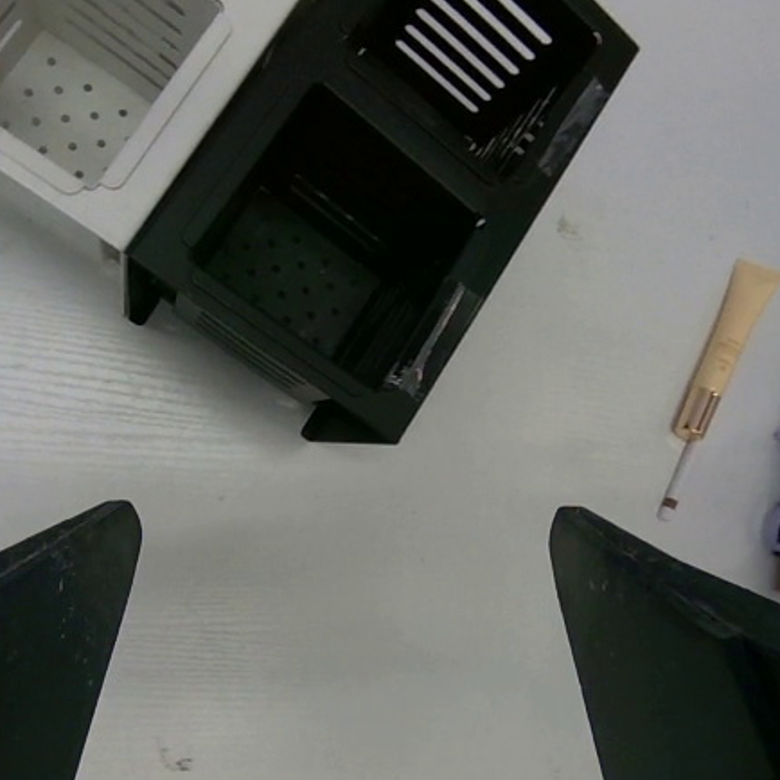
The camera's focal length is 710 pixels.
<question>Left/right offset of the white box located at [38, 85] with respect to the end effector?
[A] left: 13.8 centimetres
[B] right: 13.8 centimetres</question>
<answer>A</answer>
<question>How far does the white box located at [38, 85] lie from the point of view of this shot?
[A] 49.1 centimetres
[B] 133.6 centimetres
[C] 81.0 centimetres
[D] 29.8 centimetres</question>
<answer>D</answer>
